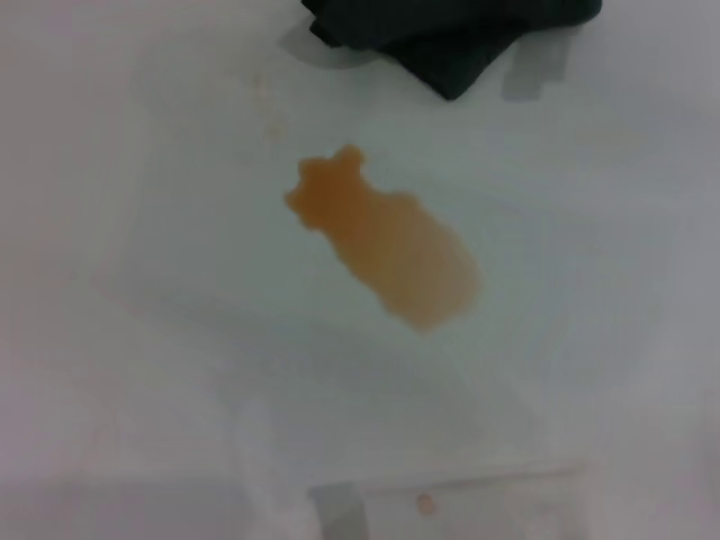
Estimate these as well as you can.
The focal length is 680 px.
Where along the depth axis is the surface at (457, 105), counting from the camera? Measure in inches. About 12.9 inches.
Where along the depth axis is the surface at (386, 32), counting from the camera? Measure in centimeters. About 30.8 centimeters.
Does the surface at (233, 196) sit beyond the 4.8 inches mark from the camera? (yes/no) Yes.
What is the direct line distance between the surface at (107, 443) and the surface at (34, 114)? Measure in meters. About 0.143 meters.
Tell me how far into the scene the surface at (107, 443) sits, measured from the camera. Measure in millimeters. About 239 millimeters.
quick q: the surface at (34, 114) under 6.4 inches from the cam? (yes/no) No.
